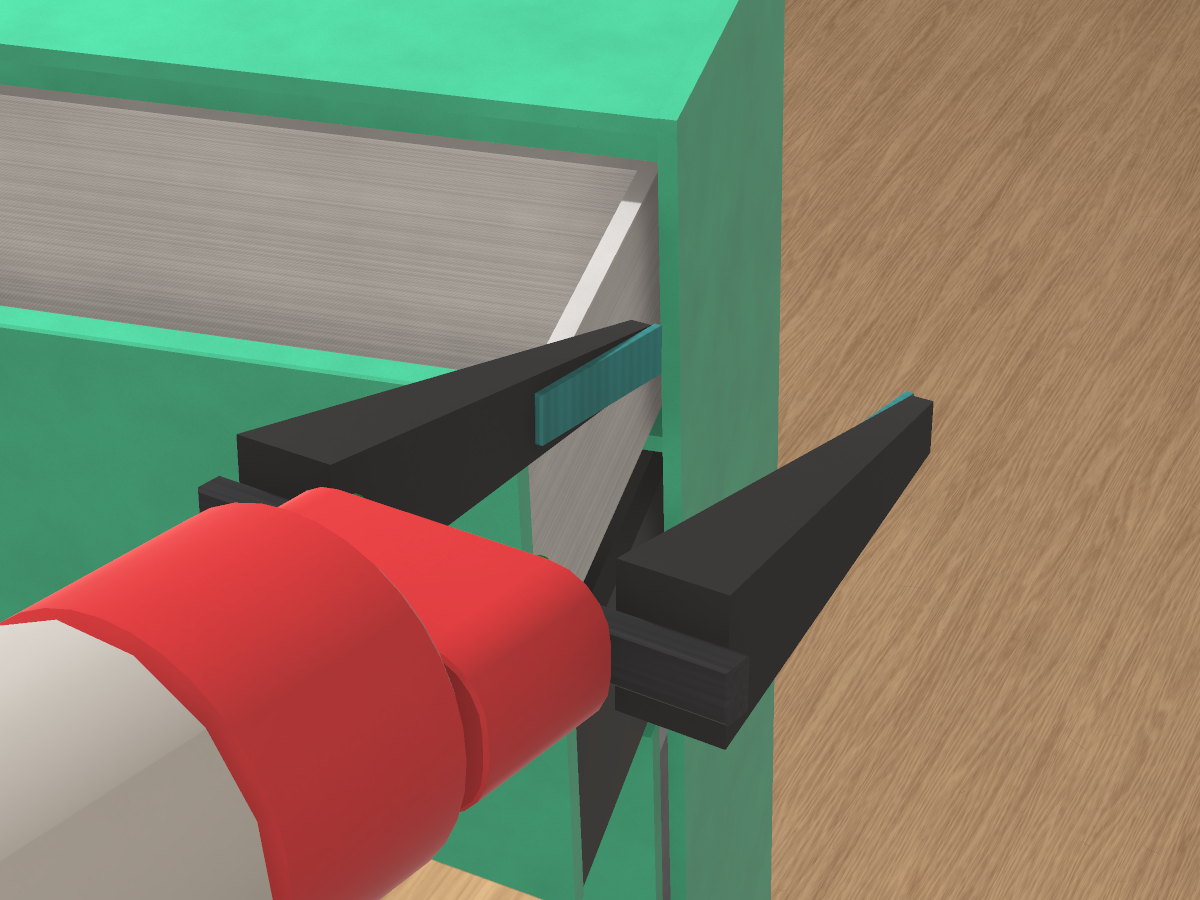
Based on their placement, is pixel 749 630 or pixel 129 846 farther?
pixel 749 630

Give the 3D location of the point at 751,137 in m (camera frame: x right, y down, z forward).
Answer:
(0.065, -0.134, 1.114)

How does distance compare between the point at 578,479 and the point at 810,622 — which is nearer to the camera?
the point at 810,622

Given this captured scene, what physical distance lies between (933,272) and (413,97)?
130.5cm

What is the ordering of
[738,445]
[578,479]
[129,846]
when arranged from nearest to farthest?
[129,846] → [578,479] → [738,445]

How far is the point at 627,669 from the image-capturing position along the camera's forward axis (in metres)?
0.371

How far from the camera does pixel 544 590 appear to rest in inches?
14.34

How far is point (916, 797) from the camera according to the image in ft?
5.707

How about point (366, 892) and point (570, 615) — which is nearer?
point (366, 892)

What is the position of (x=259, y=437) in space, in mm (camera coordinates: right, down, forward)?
(-53, -2, 408)

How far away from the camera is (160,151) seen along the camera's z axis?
1.073 m

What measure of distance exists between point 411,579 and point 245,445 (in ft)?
0.182

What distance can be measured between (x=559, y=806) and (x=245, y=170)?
0.289 m

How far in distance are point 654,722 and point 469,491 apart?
0.069 meters

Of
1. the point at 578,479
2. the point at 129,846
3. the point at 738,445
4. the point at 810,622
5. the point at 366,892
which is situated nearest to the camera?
the point at 129,846

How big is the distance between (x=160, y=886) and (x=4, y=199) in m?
0.848

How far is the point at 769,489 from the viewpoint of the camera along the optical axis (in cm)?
40.0

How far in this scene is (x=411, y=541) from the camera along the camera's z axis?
376 mm

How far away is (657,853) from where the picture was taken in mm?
1197

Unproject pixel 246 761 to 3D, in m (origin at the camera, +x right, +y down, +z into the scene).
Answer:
(-0.043, 0.038, 0.316)

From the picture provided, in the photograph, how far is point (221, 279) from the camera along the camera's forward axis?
1.104m

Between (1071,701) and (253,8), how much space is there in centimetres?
95.6

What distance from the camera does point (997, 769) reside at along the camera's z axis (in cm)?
175.9
